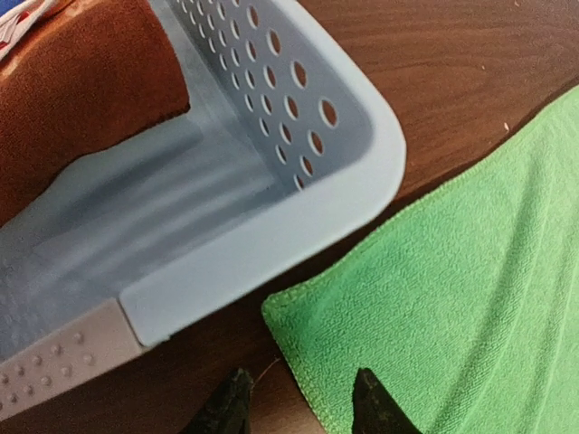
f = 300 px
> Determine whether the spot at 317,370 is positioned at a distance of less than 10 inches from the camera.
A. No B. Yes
B.
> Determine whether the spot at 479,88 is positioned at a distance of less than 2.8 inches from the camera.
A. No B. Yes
A.
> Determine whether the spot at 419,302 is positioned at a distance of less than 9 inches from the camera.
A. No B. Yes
B.
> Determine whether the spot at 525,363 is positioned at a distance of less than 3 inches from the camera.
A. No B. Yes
A.
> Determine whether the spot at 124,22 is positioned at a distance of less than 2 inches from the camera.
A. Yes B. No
B.
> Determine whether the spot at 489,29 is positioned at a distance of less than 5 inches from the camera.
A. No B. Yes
A.
